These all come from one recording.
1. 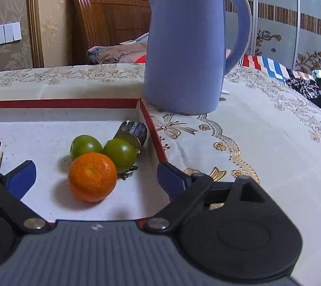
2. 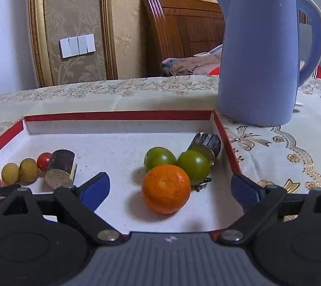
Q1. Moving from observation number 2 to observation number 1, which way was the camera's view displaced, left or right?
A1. right

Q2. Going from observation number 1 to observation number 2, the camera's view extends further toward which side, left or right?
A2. left

